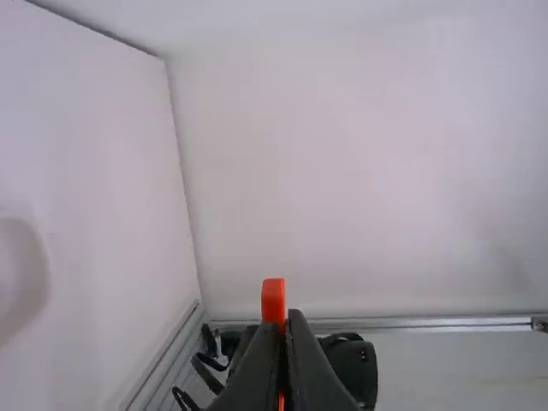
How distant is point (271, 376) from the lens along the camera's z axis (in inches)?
2.46

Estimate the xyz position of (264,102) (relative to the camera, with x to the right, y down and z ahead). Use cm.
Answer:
(-4.6, -28.5, 89.3)

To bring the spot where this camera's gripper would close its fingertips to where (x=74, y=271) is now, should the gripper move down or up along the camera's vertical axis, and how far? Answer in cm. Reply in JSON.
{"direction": "down", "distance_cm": 6.3}

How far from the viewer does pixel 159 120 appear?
834 millimetres

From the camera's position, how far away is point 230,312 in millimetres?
1036

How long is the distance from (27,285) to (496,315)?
3.494 ft

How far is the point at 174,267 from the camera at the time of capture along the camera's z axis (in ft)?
2.84

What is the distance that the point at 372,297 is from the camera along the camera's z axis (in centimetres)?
97.8

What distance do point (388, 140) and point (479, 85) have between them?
0.25 m

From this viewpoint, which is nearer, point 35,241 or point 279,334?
point 279,334

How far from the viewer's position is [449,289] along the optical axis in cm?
94.3

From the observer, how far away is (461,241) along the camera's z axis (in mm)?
911

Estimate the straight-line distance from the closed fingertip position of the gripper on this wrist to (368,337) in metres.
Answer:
0.97

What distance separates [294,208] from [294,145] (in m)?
0.17

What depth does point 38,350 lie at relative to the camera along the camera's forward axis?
0.44 meters

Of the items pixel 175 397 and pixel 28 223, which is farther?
pixel 175 397

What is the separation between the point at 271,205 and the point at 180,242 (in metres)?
0.27

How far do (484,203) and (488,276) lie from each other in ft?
0.69

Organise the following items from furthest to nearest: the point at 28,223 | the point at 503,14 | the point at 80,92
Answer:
the point at 503,14, the point at 80,92, the point at 28,223

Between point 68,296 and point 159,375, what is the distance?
0.30 metres

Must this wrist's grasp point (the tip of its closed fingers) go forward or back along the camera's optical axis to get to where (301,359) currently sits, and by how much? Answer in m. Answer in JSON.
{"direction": "back", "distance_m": 0.029}

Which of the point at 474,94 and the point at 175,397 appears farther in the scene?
the point at 474,94

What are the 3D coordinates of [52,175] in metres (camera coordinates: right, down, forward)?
(-0.335, -0.048, 0.485)

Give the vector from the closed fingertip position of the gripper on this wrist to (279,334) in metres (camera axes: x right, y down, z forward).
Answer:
(-0.001, -0.003, -0.012)

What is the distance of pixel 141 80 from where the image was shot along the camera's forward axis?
0.76 metres

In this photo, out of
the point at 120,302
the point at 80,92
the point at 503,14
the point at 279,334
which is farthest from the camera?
the point at 503,14

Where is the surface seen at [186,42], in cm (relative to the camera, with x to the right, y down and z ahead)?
(-22.4, -39.2, 78.2)
